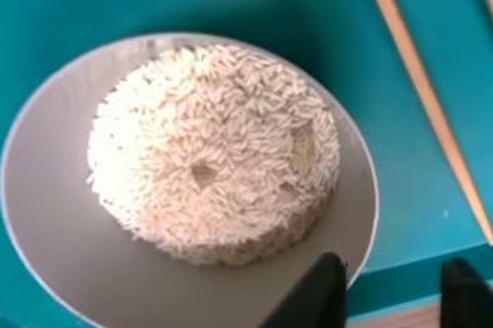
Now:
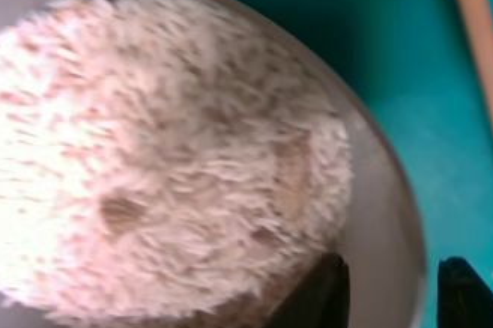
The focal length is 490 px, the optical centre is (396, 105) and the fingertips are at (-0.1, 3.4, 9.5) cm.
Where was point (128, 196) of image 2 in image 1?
[207, 164]
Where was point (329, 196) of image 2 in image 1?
[327, 160]
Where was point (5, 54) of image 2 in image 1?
[134, 85]
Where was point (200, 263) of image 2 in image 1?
[250, 206]
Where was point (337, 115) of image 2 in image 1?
[327, 108]
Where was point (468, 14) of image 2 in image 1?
[396, 42]
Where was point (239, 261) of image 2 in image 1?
[273, 204]
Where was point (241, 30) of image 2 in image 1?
[266, 61]
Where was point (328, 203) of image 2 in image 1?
[326, 165]
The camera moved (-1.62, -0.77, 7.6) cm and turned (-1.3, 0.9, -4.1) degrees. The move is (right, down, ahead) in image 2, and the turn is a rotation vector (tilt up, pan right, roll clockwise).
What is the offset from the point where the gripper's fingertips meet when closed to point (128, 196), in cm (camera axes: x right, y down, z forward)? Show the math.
Match in image 1: (207, 164)
Lens distortion: small
Without the rotation = (207, 164) rotated by (1.3, -0.9, 4.1) degrees = (195, 139)
Disparity in x = 195 - 128 = 67 px
Pixels from centre = 195 - 396 = -201 px
Depth = (focal length · move right - pixels from centre · move ahead) / disparity = (490 · (-1.62) - (-201) · 7.6) / 67 = (-793.8 - (-1527.6)) / 67 = 733.8 / 67 = 11.0 cm
Right of the camera = (x - centre x) · depth / focal length = (128 - 396) · 11.0 / 490 = -6.0 cm
Down from the camera = (y - centre y) · depth / focal length = (196 - 105) · 11.0 / 490 = 2.0 cm
From the fingertips = (right, down, depth) - fingertips = (-6.0, 2.0, 11.0) - (-0.1, 3.4, 9.5) = (-5.9, -1.4, 1.5) cm
Between the fingers? no
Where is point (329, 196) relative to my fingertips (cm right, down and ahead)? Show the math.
Match in image 1: (327, 160)
Lens distortion: small
Without the rotation = (327, 160) rotated by (1.3, -0.9, 4.1) degrees = (316, 144)
Disparity in y = 144 - 196 = -52 px
Pixels from centre = 144 - 105 = 39 px
Depth = (focal length · move down - pixels from centre · move ahead) / disparity = (490 · (-0.77) - 39 · 7.6) / (-52) = (-377.3 - 296.4) / (-52) = -673.7 / (-52) = 13.0 cm
Right of the camera = (x - centre x) · depth / focal length = (329 - 396) · 13.0 / 490 = -1.8 cm
Down from the camera = (y - centre y) · depth / focal length = (196 - 105) · 13.0 / 490 = 2.4 cm
From the fingertips = (right, down, depth) - fingertips = (-1.8, 2.4, 13.0) - (-0.1, 3.4, 9.5) = (-1.7, -1.0, 3.5) cm
Between the fingers? no
